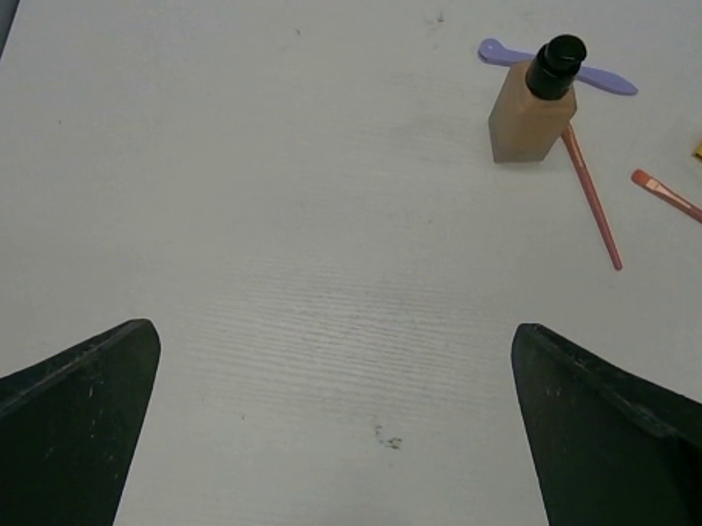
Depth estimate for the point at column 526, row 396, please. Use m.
0.139 m
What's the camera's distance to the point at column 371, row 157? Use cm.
37.3 cm
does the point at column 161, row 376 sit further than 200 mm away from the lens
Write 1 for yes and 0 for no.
1
